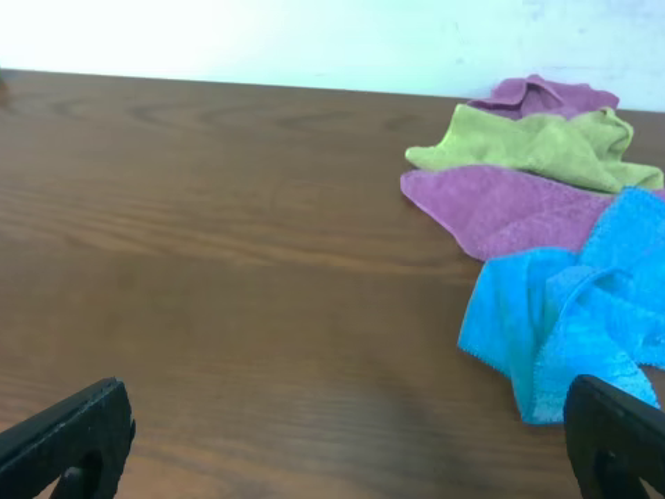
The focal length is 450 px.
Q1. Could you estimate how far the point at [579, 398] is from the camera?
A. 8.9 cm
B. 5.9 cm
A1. A.

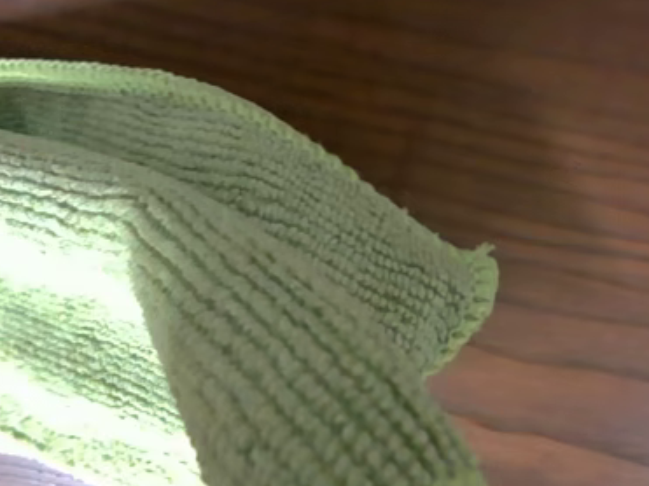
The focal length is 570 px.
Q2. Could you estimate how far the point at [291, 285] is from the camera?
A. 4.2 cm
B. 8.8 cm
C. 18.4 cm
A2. B.

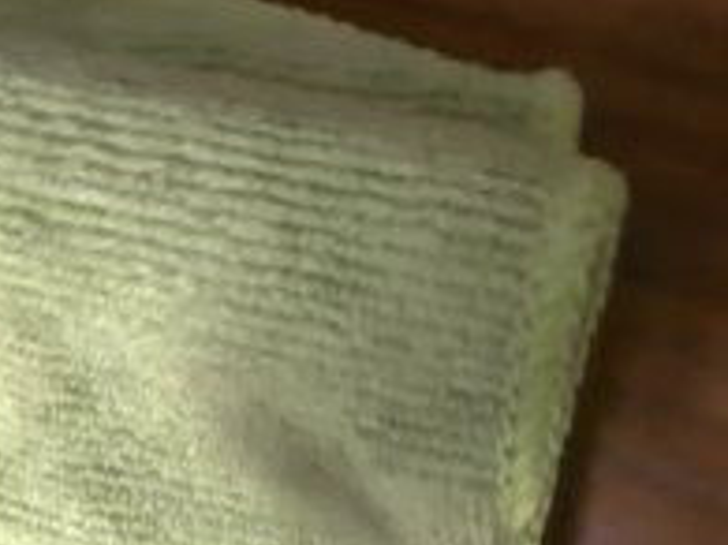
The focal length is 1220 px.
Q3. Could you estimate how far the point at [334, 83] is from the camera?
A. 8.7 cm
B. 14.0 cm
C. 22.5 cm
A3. B.

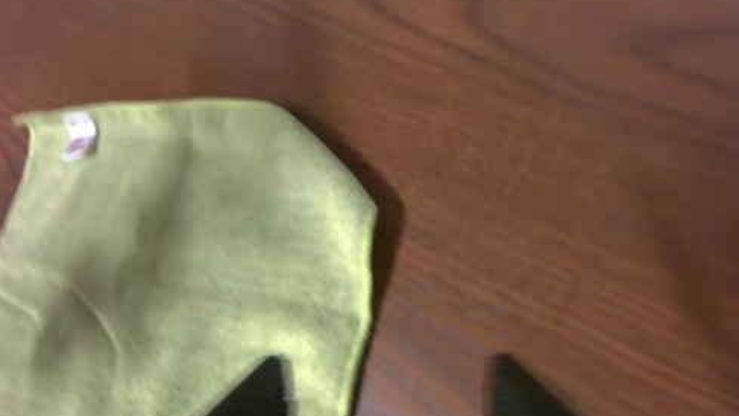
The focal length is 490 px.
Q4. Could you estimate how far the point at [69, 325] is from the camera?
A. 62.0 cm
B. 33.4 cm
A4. B.

